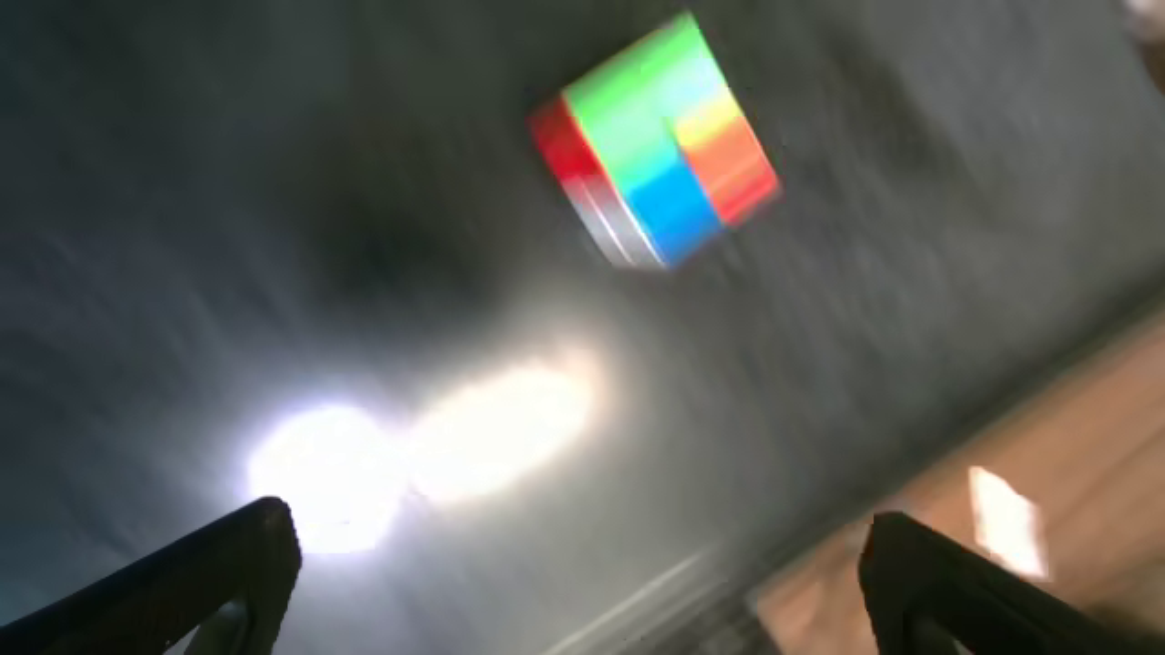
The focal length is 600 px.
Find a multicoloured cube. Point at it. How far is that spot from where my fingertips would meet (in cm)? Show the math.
Where the fingertips would meet: pixel (581, 516), depth ≈ 9.9 cm
Multicoloured cube: pixel (659, 142), depth ≈ 18.4 cm
Forward = object depth - fingertip depth = 18.4 - 9.9 = 8.5 cm
Right of the fingertips ≈ 2.5 cm
Down from the fingertips ≈ -9.0 cm
Distance = √(forward² + right² + down²) = √(8.5² + 2.5² + (-9.0)²) = 12.6 cm
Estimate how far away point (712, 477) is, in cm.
26.2
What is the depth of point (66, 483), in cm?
19.4
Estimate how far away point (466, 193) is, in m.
0.219
